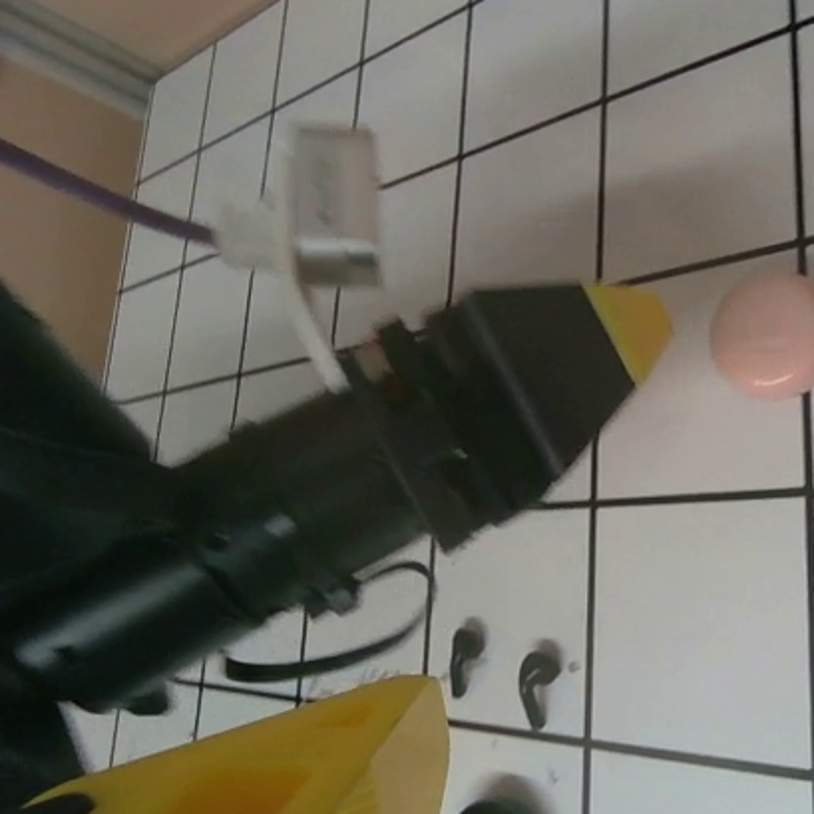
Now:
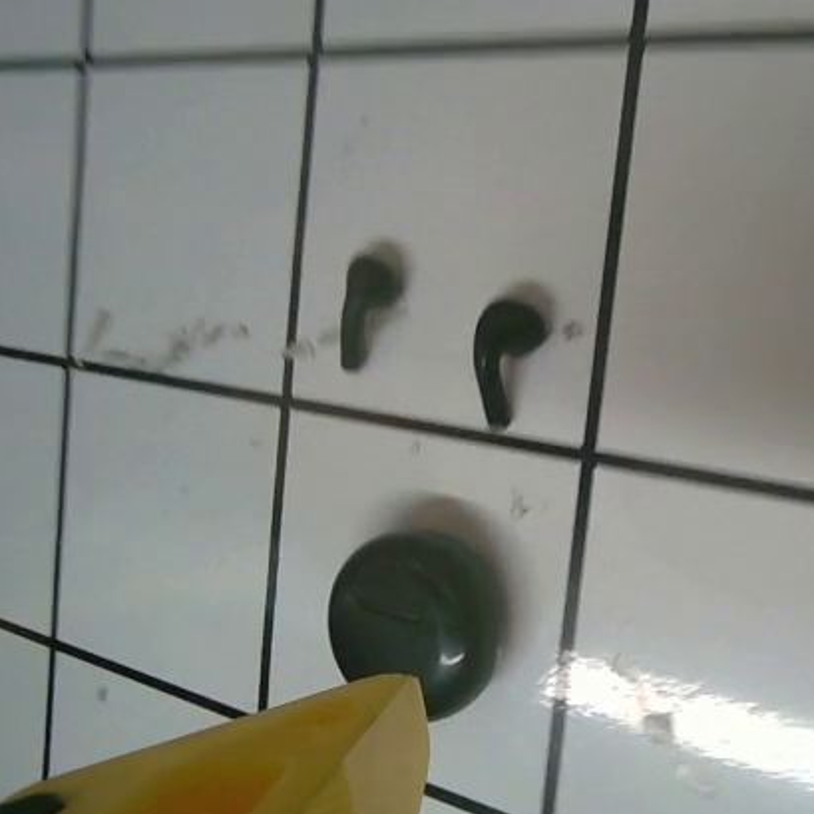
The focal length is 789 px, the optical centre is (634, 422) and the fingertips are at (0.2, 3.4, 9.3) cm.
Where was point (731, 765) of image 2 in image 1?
out of view
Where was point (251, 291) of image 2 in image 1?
[402, 653]
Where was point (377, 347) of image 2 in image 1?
[470, 682]
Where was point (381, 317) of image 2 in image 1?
[471, 664]
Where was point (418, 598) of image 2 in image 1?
out of view
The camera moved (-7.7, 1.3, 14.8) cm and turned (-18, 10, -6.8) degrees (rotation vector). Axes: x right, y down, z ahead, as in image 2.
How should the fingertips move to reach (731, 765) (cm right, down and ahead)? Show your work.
In image 1: out of view, so can't triangulate
Depth ≈ 18.3 cm
Right of the camera = (x - centre x) * depth / focal length = (731 - 634) * 18.3 / 789 = 2.2 cm
Down from the camera = (y - centre y) * depth / focal length = (765 - 422) * 18.3 / 789 = 8.0 cm
Offset = (right, down, depth) - fingertips = (2.2, 8.0, 18.3) - (0.2, 3.4, 9.3) = (2.0, 4.6, 9.0) cm
If I closed now, would that point be between the fingertips? no
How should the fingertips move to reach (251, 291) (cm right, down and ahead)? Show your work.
In image 1: (402, 653)
Lens distortion: small
With the camera's turn undone = (402, 653) rotated by (18, -10, 6.8) degrees = (241, 368)
Parallax in y = 368 - 291 = 77 px
Pixels from centre = 368 - 422 = -54 px
Depth = (focal length * move down - pixels from centre * move ahead) / parallax = (789 * 1.3 - (-54) * 14.8) / 77 = (1025.7 - (-799.2)) / 77 = 1824.9 / 77 = 23.7 cm
Right of the camera = (x - centre x) * depth / focal length = (251 - 634) * 23.7 / 789 = -11.5 cm
Down from the camera = (y - centre y) * depth / focal length = (291 - 422) * 23.7 / 789 = -3.9 cm
Offset = (right, down, depth) - fingertips = (-11.5, -3.9, 23.7) - (0.2, 3.4, 9.3) = (-11.7, -7.3, 14.4) cm
If I closed now, would that point be between the fingertips? no
